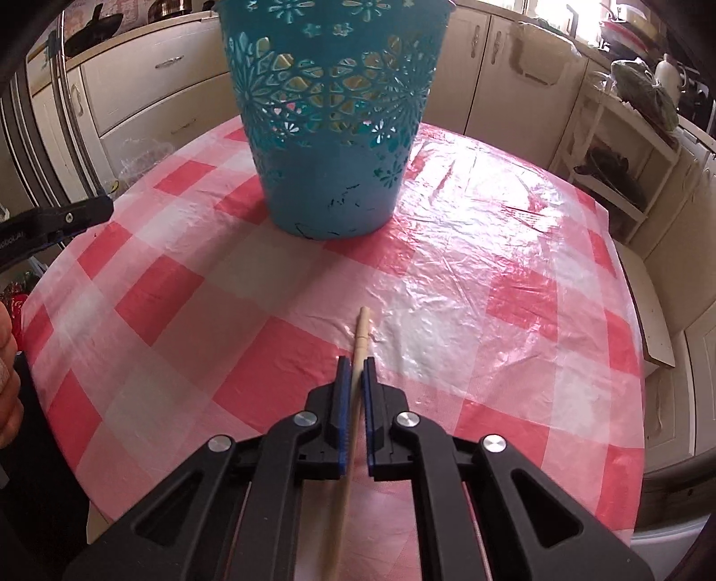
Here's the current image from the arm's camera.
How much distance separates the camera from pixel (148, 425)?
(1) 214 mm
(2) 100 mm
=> (2)
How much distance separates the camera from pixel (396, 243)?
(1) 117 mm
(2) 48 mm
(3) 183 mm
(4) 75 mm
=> (3)
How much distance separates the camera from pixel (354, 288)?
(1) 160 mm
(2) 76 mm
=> (1)
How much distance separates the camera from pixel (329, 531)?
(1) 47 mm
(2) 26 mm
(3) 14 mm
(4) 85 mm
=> (4)
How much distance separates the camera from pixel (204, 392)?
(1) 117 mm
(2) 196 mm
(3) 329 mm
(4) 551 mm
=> (1)
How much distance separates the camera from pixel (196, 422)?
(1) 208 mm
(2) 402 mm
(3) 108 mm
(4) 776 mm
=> (3)
